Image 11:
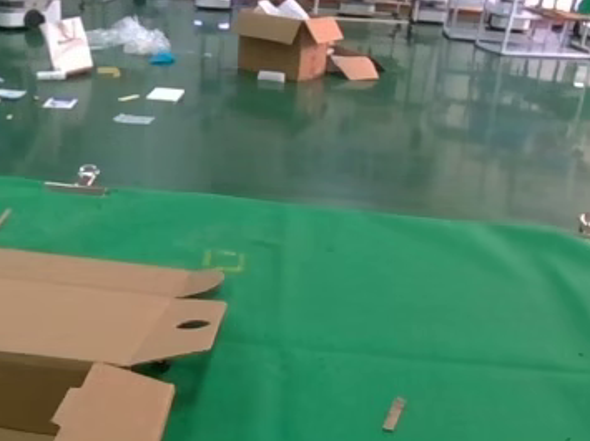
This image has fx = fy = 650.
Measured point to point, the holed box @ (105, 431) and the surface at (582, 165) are 324 centimeters apart.
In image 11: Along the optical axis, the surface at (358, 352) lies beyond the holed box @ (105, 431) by 18 centimeters.
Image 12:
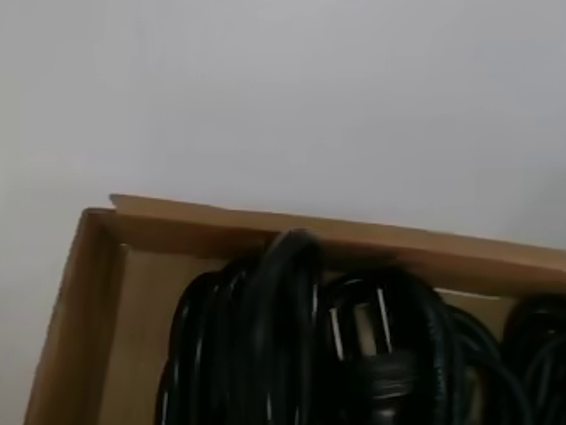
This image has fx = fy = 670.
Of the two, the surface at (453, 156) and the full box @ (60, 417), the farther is the surface at (453, 156).
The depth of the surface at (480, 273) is 23 centimeters.
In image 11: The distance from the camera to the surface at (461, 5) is 553 centimeters.
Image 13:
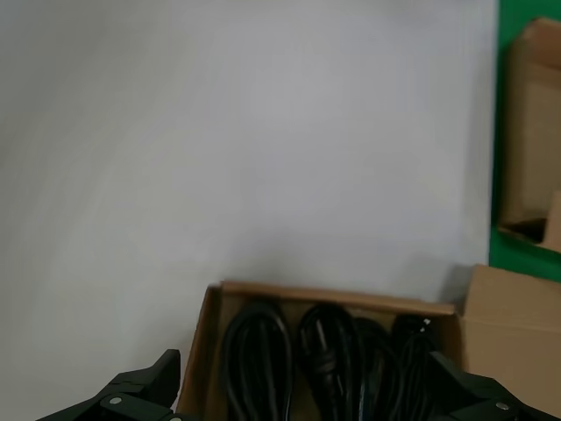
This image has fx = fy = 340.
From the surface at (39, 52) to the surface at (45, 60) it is 1 centimeter.
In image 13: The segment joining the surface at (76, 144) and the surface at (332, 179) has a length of 23 centimeters.
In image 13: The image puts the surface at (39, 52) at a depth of 32 centimeters.
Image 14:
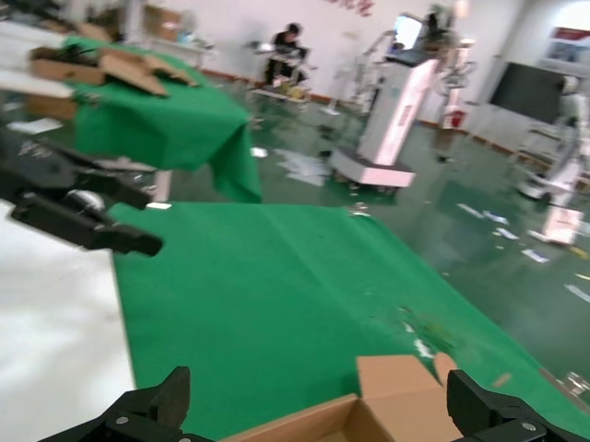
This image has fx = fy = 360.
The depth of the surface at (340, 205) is 281 centimeters.
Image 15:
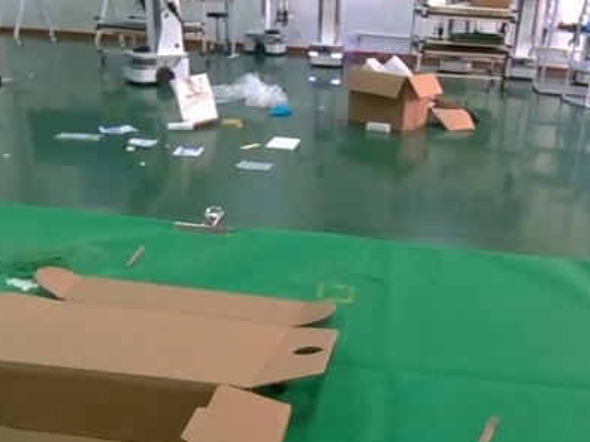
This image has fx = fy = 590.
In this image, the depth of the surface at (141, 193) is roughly 296 centimeters.
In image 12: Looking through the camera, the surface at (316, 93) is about 28 centimeters away.
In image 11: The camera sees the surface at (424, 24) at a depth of 560 centimeters.
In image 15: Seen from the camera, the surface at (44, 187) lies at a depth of 298 centimeters.
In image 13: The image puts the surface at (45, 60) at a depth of 32 centimeters.
